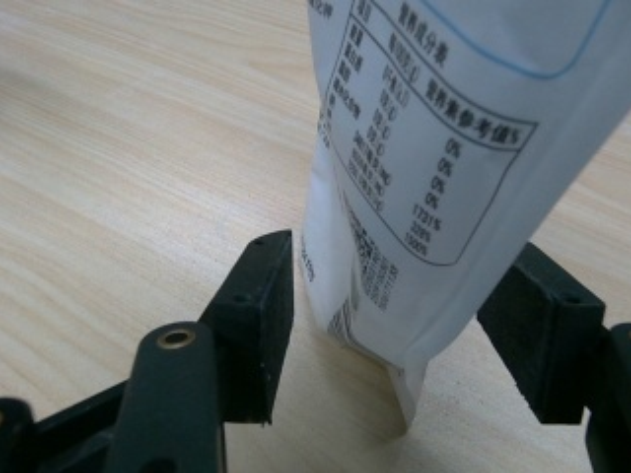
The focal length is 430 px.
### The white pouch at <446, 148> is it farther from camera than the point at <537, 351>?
No.

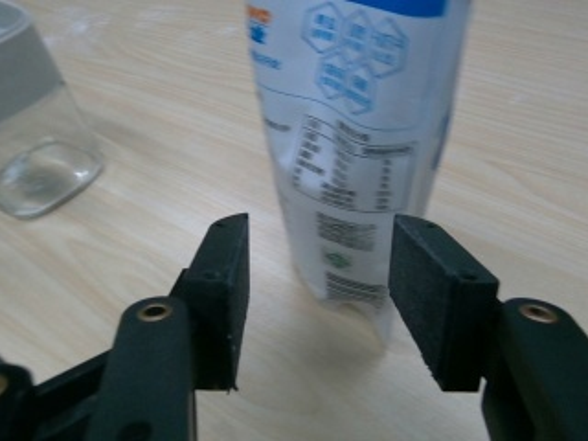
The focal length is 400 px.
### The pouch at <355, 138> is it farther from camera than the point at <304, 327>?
No.

